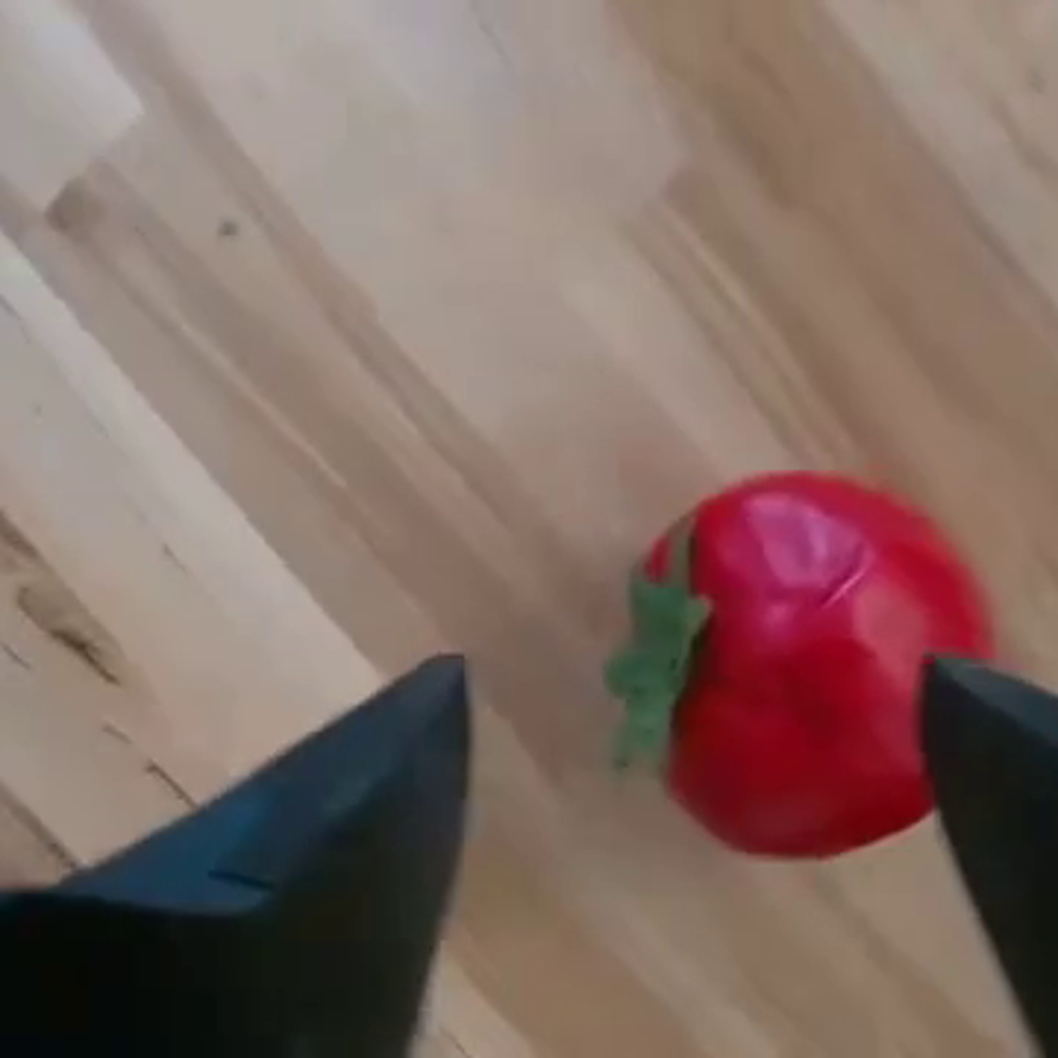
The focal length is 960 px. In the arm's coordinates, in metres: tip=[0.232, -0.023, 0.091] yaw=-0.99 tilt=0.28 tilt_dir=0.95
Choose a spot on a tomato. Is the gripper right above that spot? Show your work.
Tomato: pixel (809, 668)
Spot straight below the gripper: (720, 627)
Offset right in the picture ~ 0.013 m
Offset up in the picture ~ -0.005 m
Picture right, in the arm's axes = (cos(yaw), sin(yaw)) = (cos(-0.99), sin(-0.99)) = (0.549, -0.836)
Picture up, in the arm's axes = (-sin(yaw), cos(yaw)) = (0.836, 0.549)
Move = offset right * picture right + offset up * picture up = 0.013 * (0.549, -0.836) + (-0.005) * (0.836, 0.549) = (0.003, -0.014) m
Goal = tip + move = (0.232, -0.023) + (0.003, -0.014) = (0.235, -0.037) m
Distance to move = sqrt(0.003**2 + (-0.014)**2) = 0.014 m
Lined up (within 0.02 m)? 0.014 < 0.02, so yes
